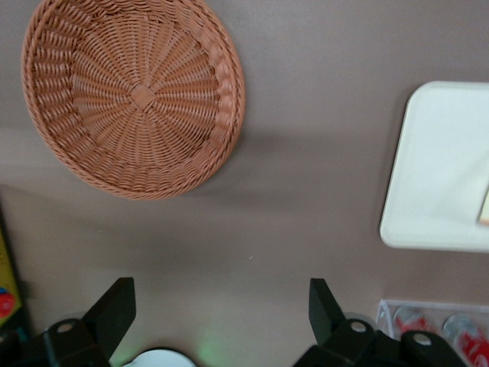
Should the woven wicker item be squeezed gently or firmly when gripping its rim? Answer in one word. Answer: Gently
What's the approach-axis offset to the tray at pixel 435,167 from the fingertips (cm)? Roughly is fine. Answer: roughly 31 cm
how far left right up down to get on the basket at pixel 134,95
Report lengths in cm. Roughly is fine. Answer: left by 15 cm, then up by 14 cm
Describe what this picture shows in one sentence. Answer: A view from above shows a round brown wicker basket, a white tray and a clear container holding red and silver items on a plain grey surface, with two black gripper fingers at the bottom.
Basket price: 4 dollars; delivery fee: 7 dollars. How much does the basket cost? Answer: 4 dollars
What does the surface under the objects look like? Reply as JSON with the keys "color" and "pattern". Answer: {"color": "grey", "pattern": "plain"}
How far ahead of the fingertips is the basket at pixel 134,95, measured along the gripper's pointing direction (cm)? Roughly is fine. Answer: roughly 29 cm
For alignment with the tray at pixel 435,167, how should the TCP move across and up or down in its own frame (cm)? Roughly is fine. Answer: right by 31 cm, then up by 3 cm
